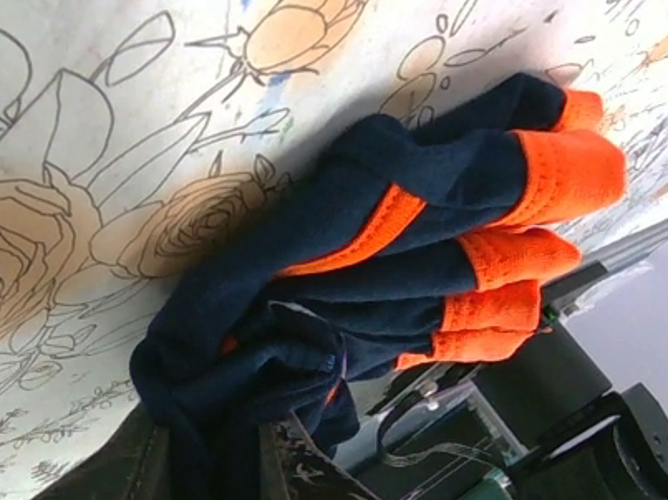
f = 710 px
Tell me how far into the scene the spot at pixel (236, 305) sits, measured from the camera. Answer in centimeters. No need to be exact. I'd estimate 12 cm.
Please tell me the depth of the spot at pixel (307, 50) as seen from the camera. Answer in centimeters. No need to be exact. The depth is 10 cm.
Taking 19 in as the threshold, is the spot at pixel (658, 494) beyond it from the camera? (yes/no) No
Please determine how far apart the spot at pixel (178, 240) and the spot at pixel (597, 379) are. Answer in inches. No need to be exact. It comes to 14 in.
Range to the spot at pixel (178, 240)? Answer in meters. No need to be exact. 0.12 m.
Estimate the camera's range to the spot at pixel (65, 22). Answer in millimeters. The depth is 68 mm.
